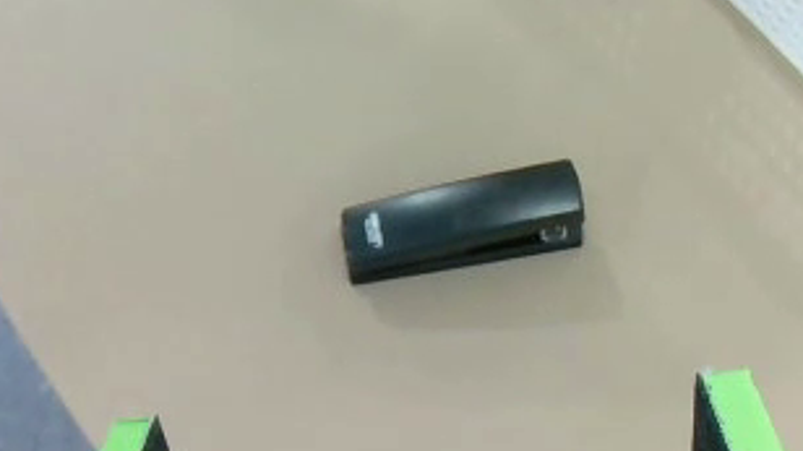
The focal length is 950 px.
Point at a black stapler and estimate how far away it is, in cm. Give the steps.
Pixel: (465, 220)
Opposite edges: (342, 243), (583, 201)
Size in pixels = √((583 - 342)² + (243 - 201)²) = 245 px
True size ≈ 11.4 cm
Depth = focal length × true size / size in pixels = 950 × 11.4 / 245 = 44.2 cm
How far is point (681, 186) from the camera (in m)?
0.484
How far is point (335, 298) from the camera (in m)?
0.467
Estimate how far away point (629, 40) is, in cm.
51.8
